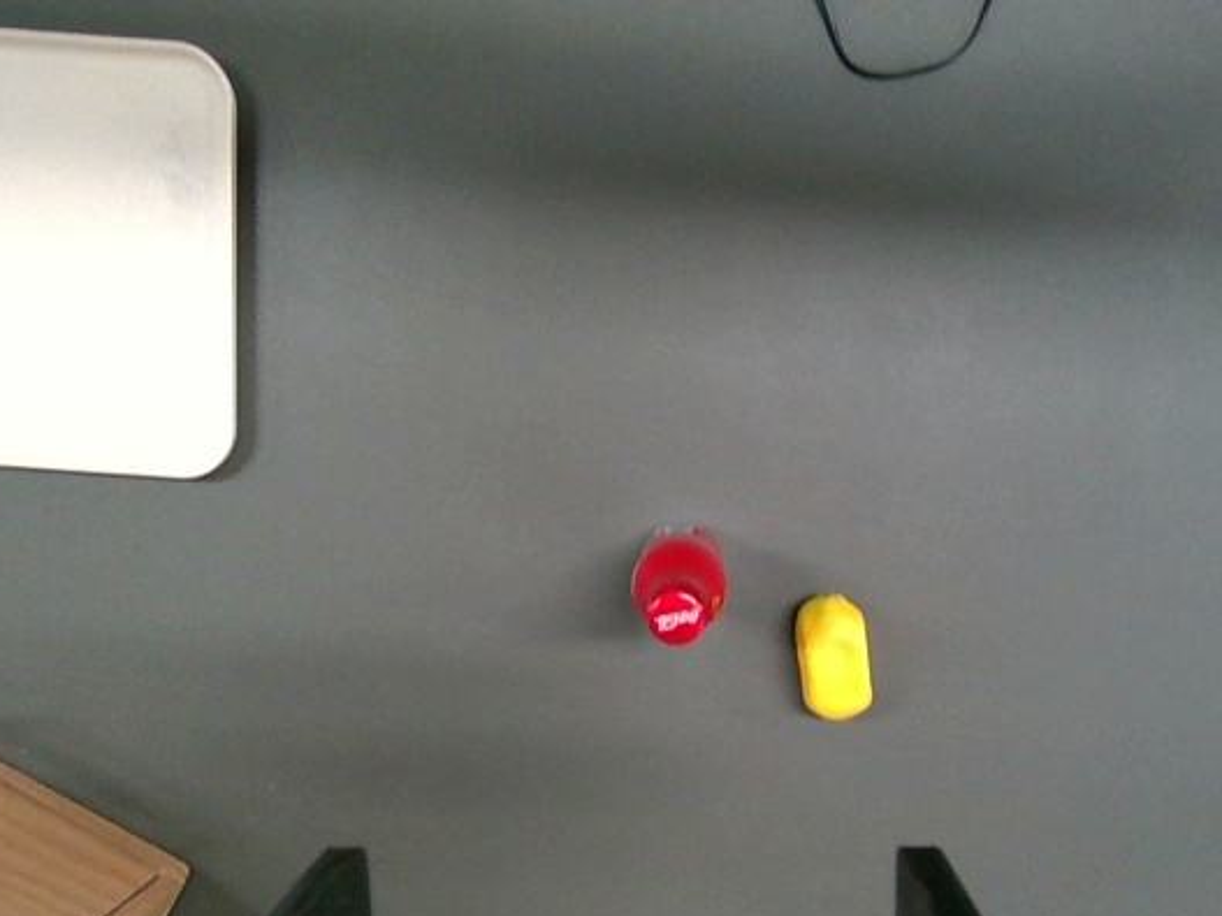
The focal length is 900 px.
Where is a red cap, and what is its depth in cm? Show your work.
Location: (680, 615)
Edges: (656, 595), (697, 636)
Apparent size = √((697 - 656)² + (636 - 595)²) = 58 px
True size ≈ 2.7 cm
Distance = focal length × true size / apparent size = 900 × 2.7 / 58 = 41.9 cm
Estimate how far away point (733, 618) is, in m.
0.599
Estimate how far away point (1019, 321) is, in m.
0.571
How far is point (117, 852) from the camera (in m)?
0.597
